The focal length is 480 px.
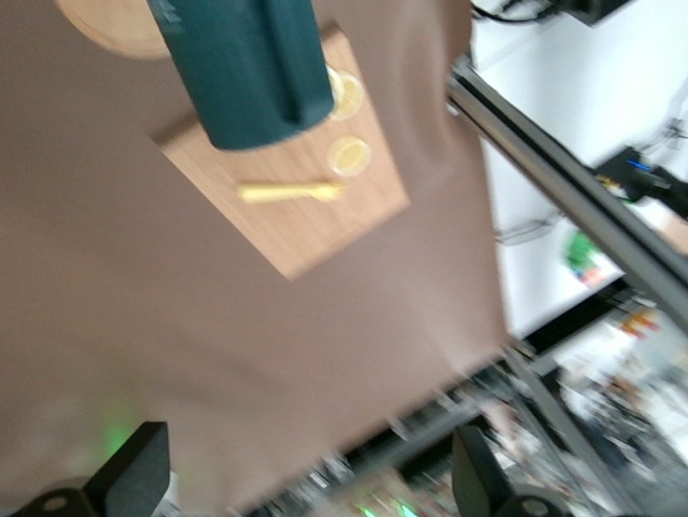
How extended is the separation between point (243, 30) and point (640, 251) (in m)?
0.433

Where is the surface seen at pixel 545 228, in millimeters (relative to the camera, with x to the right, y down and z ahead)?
(470, -69, 1125)

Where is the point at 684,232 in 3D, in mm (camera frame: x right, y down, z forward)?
(1015, -78, 1428)

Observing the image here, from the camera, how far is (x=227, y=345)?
0.889 meters

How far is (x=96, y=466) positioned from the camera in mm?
1001

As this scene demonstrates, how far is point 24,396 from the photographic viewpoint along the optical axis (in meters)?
0.741

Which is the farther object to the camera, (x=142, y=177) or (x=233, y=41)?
(x=142, y=177)

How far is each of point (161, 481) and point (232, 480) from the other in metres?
1.444

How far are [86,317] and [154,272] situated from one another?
0.119 metres

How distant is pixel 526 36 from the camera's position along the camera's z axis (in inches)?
26.90

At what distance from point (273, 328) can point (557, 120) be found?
0.642 meters

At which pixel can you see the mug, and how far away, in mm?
(238,45), 219 mm

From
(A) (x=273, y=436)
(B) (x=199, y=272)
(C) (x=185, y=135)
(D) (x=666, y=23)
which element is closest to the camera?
(C) (x=185, y=135)

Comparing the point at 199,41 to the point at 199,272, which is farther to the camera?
the point at 199,272

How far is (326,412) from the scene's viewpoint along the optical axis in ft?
4.492

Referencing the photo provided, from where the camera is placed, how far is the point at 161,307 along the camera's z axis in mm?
731

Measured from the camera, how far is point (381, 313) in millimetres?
1068

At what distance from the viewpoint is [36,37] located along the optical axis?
0.417 metres
